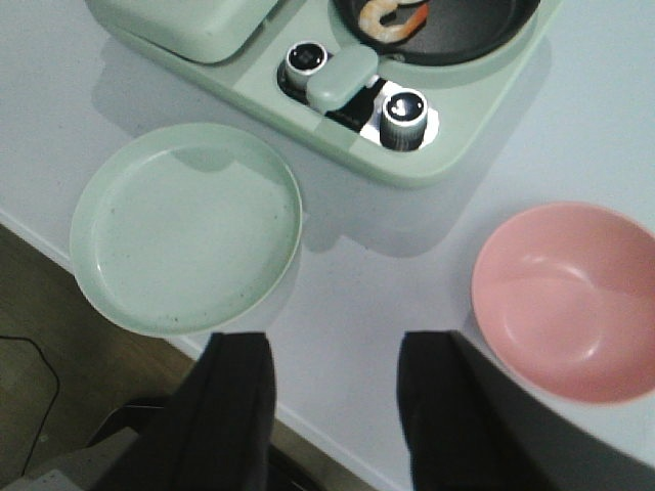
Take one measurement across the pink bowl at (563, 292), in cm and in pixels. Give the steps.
Actual span ≈ 12.6 cm
Edges: (563, 203), (563, 396)
Span in pixels = 396 − 203 = 193 px
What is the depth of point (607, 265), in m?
0.349
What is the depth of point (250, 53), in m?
0.407
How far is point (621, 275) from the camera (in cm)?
34.2
